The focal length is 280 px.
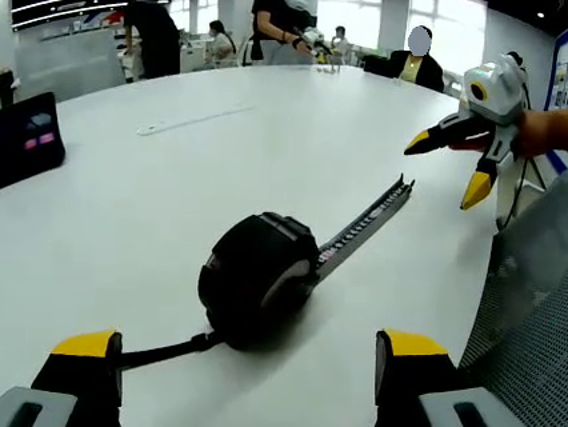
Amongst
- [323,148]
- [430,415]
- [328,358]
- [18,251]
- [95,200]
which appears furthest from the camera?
[323,148]

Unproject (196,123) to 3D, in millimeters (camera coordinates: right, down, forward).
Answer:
(-180, -188, 548)

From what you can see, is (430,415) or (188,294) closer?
(430,415)

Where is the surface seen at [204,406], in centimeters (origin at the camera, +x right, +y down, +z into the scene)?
(-4.9, 12.8, 14.9)

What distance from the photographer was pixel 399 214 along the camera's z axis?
13.82 inches

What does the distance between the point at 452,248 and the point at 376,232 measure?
104 mm

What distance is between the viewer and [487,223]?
1.164 ft

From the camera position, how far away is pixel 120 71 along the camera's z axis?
0.94 m

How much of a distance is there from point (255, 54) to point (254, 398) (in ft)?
5.38

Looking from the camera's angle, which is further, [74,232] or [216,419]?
[74,232]

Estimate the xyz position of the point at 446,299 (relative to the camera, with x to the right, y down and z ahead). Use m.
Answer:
(0.163, 0.086, 0.240)

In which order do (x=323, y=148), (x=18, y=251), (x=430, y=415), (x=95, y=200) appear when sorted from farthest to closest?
(x=323, y=148) → (x=95, y=200) → (x=18, y=251) → (x=430, y=415)

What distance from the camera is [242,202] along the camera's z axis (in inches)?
13.35

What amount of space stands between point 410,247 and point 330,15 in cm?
661.7

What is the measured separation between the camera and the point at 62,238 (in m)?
0.25

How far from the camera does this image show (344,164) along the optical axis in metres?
0.45

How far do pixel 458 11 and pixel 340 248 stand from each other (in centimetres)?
592.1

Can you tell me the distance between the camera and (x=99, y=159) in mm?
396

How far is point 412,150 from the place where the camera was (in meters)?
0.33

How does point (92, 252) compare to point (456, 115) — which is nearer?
point (92, 252)

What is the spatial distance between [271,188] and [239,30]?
6168 mm

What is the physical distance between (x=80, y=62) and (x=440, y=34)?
570.6 cm

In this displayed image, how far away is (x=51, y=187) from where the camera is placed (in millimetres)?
319
